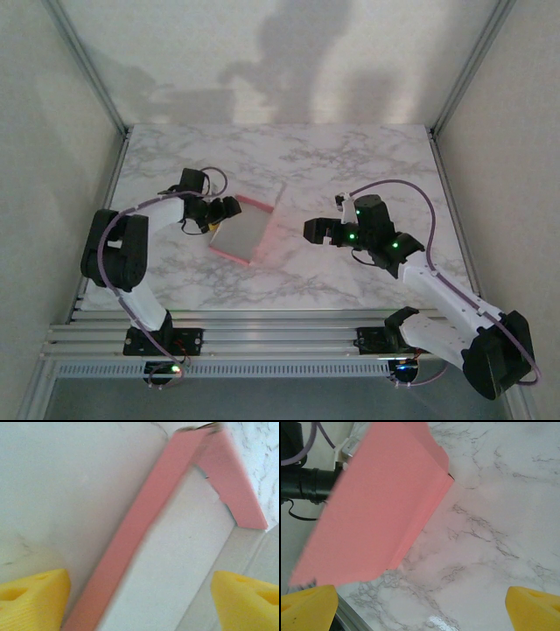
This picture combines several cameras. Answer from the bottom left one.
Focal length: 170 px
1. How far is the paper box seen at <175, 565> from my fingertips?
0.062 m
